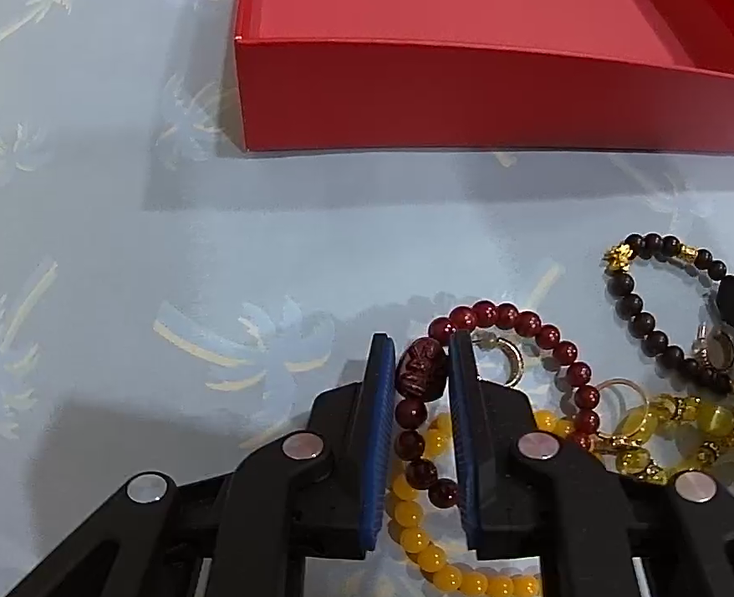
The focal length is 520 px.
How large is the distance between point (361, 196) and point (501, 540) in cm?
12.0

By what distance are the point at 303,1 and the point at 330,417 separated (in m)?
0.186

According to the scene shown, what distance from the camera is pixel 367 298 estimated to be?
153 mm

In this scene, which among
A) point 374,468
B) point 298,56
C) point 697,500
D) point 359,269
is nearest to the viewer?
point 697,500

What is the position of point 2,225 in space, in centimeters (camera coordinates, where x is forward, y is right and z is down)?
(14.4, -12.7, -1.9)

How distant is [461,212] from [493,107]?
0.037m

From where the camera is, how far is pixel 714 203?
18.3 centimetres

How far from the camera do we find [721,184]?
0.188 metres

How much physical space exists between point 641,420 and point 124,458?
151mm

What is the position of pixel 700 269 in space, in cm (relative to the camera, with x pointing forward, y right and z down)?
(16.9, 12.8, -0.7)

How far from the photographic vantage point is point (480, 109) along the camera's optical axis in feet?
0.507

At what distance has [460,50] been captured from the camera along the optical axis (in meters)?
0.129

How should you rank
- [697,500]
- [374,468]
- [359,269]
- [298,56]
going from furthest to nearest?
[359,269], [298,56], [374,468], [697,500]

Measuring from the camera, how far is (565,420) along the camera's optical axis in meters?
0.142

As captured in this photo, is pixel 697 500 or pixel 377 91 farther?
pixel 377 91

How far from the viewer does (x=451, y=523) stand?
13.1 cm

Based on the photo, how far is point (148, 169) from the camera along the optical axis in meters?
0.160

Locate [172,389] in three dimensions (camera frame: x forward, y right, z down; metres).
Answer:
(0.135, -0.054, 0.027)

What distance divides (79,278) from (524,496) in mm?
137

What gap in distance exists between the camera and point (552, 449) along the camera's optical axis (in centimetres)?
7.6

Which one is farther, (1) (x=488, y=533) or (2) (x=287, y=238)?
(2) (x=287, y=238)

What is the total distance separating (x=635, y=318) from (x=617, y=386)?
25 millimetres

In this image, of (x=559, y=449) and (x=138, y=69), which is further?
(x=138, y=69)
